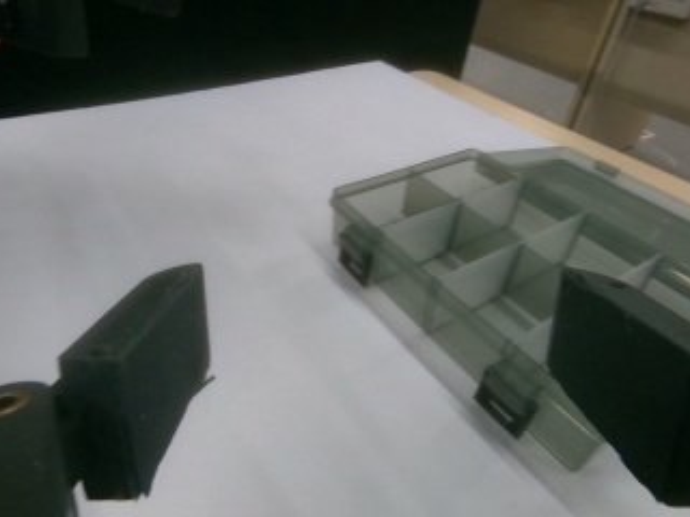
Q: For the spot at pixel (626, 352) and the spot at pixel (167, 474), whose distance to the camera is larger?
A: The spot at pixel (167, 474).
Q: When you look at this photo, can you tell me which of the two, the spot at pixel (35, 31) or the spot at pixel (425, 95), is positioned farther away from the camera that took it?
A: The spot at pixel (425, 95).
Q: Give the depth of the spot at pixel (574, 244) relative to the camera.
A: 12.0 inches.
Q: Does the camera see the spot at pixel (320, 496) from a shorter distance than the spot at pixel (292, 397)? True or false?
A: True.
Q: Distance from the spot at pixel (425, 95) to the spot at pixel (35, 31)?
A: 17.9 inches.
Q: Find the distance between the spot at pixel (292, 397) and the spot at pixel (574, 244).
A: 8.2 inches.
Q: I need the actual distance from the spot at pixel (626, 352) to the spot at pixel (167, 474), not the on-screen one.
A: 7.0 inches.
